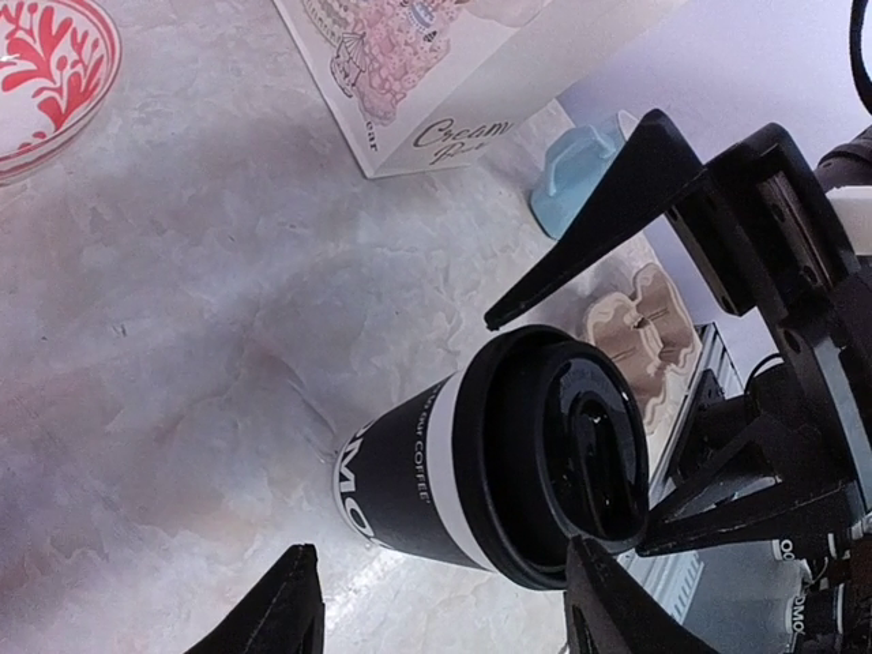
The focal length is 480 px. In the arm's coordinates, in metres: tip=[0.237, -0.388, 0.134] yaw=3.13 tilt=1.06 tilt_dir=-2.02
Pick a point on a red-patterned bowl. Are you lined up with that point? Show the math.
Red-patterned bowl: at (71, 51)
Where the gripper would land if lowered straight down: (266, 551)
Error right in the image ≈ -0.155 m
Error up in the image ≈ 0.199 m
Image right, in the arm's axes = (cos(yaw), sin(yaw)) = (cos(3.13), sin(3.13)) = (-1.000, 0.012)
Image up, in the arm's axes = (-sin(yaw), cos(yaw)) = (-0.012, -1.000)
Move = error right * image right + error up * image up = -0.155 * (-1.000, 0.012) + 0.199 * (-0.012, -1.000) = (0.153, -0.201) m
Goal = tip + move = (0.237, -0.388) + (0.153, -0.201) = (0.390, -0.589) m
Length of the move = sqrt(0.153^2 + (-0.201)^2) = 0.253 m
Lined up (within 0.02 m)? 0.253 >= 0.02, so no
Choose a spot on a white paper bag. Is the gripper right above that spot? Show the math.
White paper bag: at (423, 81)
Where the gripper would land if lowered straight down: (266, 551)
Error right in the image ≈ 0.026 m
Error up in the image ≈ 0.233 m
Image right, in the arm's axes = (cos(yaw), sin(yaw)) = (cos(3.13), sin(3.13)) = (-1.000, 0.012)
Image up, in the arm's axes = (-sin(yaw), cos(yaw)) = (-0.012, -1.000)
Move = error right * image right + error up * image up = 0.026 * (-1.000, 0.012) + 0.233 * (-0.012, -1.000) = (-0.029, -0.233) m
Goal = tip + move = (0.237, -0.388) + (-0.029, -0.233) = (0.208, -0.621) m
Length of the move = sqrt((-0.029)^2 + (-0.233)^2) = 0.235 m
Lined up (within 0.02 m)? 0.235 >= 0.02, so no
